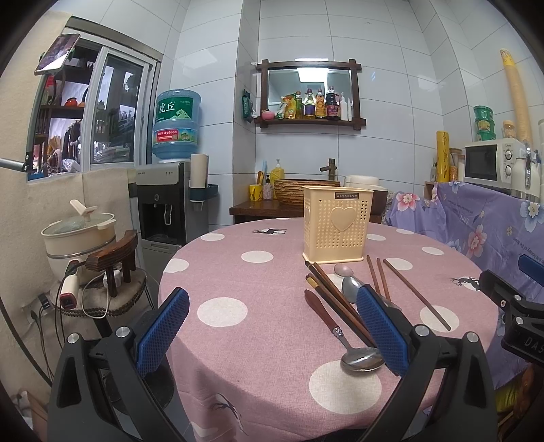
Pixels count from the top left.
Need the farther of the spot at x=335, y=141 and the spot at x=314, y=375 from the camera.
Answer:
the spot at x=335, y=141
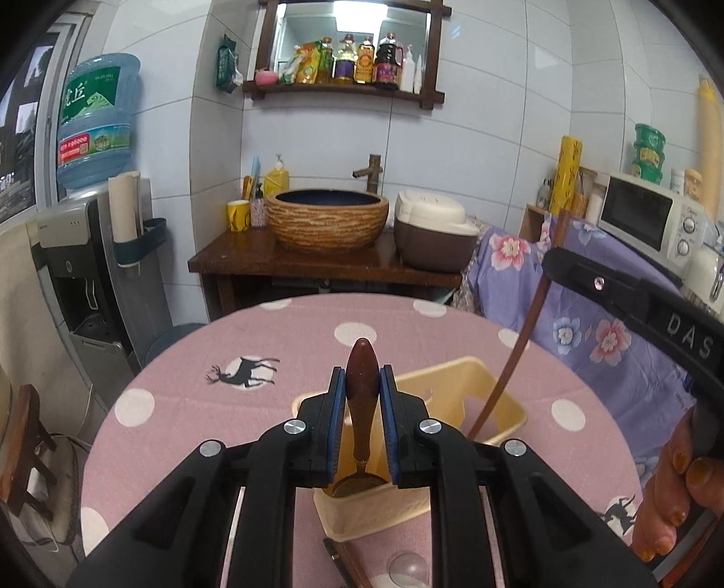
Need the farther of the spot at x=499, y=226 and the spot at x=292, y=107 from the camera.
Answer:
the spot at x=499, y=226
